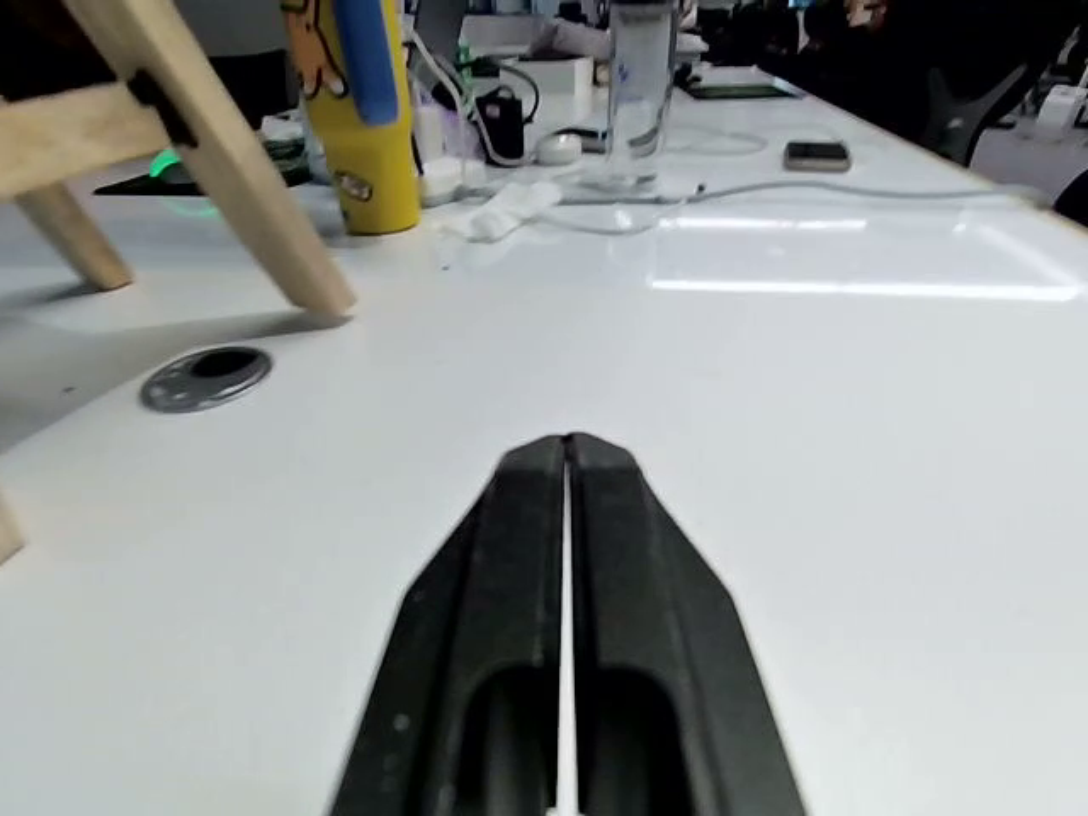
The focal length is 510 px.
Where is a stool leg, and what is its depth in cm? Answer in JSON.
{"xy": [51, 208], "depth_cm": 31.4}
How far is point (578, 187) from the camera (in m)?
0.552
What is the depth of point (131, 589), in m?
0.156
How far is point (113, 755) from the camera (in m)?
0.120
